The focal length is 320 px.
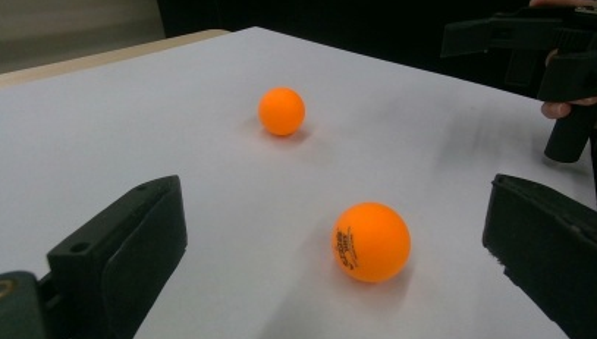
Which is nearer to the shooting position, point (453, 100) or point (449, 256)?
point (449, 256)

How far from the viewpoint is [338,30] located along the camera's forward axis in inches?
34.40

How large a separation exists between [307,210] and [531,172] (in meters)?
0.205

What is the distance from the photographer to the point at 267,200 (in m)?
0.213

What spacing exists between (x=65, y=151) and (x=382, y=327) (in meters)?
0.249

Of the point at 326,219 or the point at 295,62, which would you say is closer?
the point at 326,219

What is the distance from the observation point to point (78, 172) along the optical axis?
8.65 inches

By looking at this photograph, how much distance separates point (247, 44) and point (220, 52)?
51 mm

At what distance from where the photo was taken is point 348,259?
15.2cm

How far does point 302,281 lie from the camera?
6.56 inches

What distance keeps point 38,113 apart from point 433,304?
13.40 inches

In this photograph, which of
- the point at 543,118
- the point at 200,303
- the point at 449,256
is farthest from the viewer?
the point at 543,118

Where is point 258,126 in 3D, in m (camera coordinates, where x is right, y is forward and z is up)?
(-0.036, 0.289, 0.039)

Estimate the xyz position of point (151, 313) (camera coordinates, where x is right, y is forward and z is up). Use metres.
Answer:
(-0.068, 0.147, -0.067)

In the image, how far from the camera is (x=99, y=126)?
0.268 metres

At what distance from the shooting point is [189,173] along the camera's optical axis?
229 millimetres

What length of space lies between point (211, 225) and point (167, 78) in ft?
0.774

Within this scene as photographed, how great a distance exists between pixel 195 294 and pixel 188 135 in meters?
0.150

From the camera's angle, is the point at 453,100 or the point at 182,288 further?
the point at 453,100

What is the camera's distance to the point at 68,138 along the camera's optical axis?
252 millimetres

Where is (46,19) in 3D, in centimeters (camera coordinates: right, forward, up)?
(-91.9, 114.5, 54.6)

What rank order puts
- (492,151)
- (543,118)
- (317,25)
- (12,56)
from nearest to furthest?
(492,151)
(543,118)
(317,25)
(12,56)

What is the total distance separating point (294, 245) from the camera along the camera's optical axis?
0.185 metres
